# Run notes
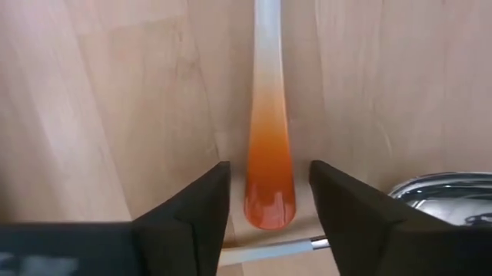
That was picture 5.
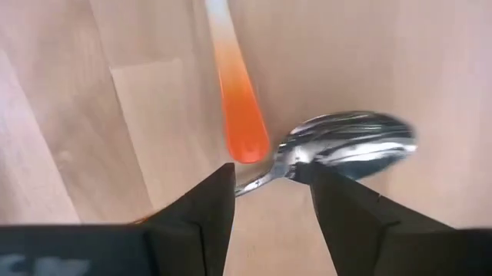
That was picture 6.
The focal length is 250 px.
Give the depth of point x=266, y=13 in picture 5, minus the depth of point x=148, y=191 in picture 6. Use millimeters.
-62
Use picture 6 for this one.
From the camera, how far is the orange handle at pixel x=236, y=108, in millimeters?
127
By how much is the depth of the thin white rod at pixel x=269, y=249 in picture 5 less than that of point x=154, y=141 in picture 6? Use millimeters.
30
